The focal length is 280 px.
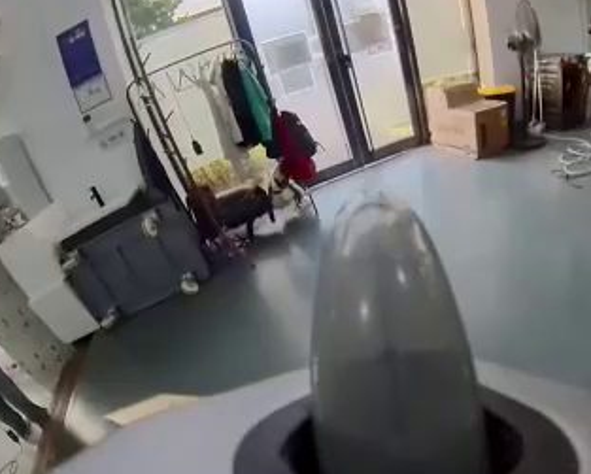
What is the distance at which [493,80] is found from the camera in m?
2.074

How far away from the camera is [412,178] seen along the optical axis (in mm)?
2102

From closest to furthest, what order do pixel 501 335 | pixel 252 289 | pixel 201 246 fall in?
pixel 501 335 < pixel 252 289 < pixel 201 246

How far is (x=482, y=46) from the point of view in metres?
2.020

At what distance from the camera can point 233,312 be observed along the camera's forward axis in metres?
1.632

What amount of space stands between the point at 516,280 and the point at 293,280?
1169 mm

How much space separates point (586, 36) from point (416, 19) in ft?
8.191

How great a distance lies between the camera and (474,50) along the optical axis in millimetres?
2139

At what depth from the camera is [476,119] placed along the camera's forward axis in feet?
6.018

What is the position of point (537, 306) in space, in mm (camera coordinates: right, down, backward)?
(938, 306, -851)

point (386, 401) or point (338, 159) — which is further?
point (338, 159)

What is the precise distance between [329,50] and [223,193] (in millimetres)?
1464

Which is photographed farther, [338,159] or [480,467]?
[338,159]

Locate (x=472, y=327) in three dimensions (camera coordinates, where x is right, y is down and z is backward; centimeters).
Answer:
(67.1, 37.4, -93.9)

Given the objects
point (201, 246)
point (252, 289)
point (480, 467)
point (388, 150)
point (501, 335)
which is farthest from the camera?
point (388, 150)

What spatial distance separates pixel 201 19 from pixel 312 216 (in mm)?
1738

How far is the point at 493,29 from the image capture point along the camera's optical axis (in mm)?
1827

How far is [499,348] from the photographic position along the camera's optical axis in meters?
0.821

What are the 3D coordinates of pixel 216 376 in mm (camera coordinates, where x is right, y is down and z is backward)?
(-388, 641, -1298)

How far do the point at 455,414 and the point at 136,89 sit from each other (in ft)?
7.688

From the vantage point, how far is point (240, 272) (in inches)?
75.98

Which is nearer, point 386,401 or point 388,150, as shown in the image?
point 386,401

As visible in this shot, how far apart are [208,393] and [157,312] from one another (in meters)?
0.898
